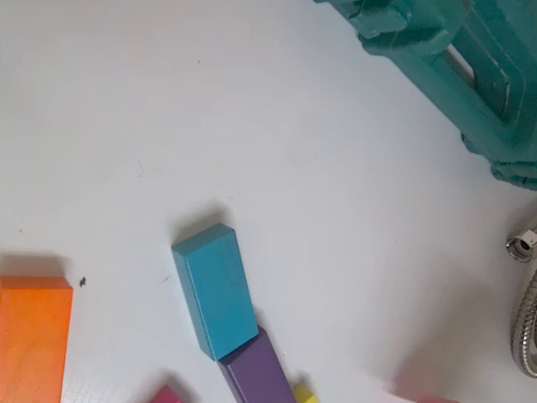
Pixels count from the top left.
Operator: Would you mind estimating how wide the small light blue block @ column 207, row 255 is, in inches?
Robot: 1.3
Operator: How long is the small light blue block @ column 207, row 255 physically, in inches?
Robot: 2.5
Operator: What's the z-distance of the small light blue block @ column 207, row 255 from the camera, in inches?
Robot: 9.4
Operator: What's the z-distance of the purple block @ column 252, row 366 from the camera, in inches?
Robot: 10.8
